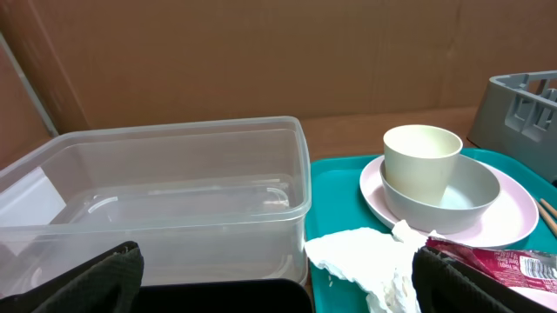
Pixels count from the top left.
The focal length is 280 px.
Does a push to the right in the image carry the red sauce packet at [519, 268] away from or toward the white cup? -> Away from.
If someone meant to list the red sauce packet at [519, 268] and the white cup from left to right but mistakenly went right to left, which would they name first, the white cup or the red sauce packet at [519, 268]? -> The red sauce packet.
To slip past the white napkin at [364, 256] without contact, should the gripper travel along the right or left part of the frame? -> Left.
Which half of the picture would contain the part of the large pinkish-white plate at [507, 223], right or left, after a flip that keeps the top and bottom edges where they are? -> Left.
A vertical line starts at the photo's centre and slides sideways. To reach a side edge without ever crossing the large pinkish-white plate at [507, 223], which way should it slide, right or left? -> Left.
